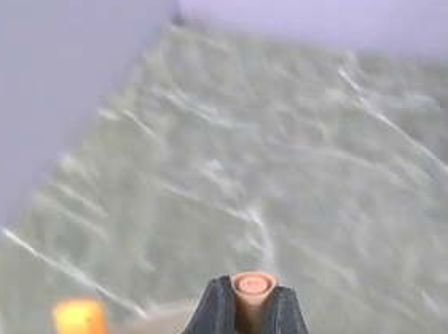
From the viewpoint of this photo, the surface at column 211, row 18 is 76 centimetres away.
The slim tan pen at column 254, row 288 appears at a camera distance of 14 centimetres.
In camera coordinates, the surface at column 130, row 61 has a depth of 69 centimetres.
